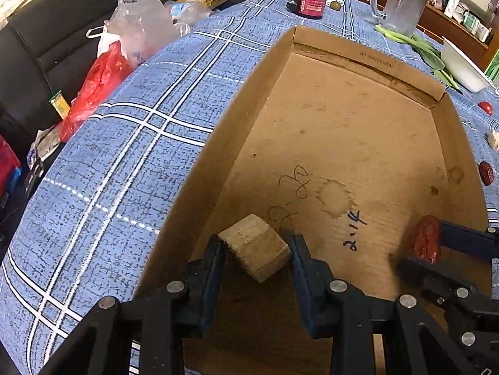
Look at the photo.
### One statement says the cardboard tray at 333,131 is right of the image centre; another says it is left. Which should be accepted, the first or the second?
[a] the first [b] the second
a

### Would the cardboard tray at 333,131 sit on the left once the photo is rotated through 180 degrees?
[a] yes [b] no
a

